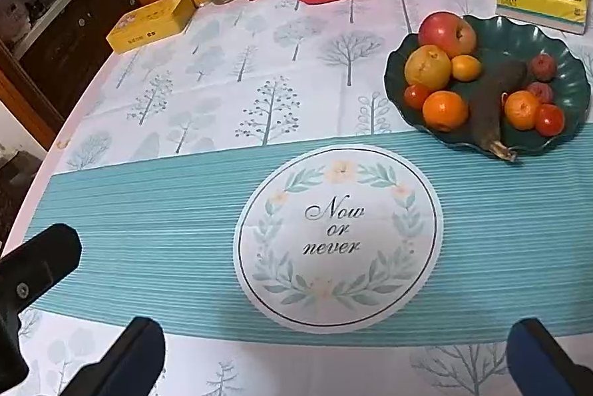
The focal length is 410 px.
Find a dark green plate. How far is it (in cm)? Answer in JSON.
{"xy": [574, 75], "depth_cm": 40.1}
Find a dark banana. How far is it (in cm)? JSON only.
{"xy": [490, 105], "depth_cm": 38.3}
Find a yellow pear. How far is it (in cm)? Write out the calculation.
Location: (427, 64)
Opposite edges: (406, 61), (451, 73)
Span in pixels = √((451 - 406)² + (73 - 61)²) = 47 px
Actual span ≈ 5.1 cm
Depth = focal length · actual span / span in pixels = 410 · 5.1 / 47 = 44.5 cm
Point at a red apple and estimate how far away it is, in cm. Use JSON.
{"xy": [445, 32], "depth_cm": 43.2}
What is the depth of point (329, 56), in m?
0.546
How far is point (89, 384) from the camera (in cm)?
7.8
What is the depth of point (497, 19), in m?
0.478
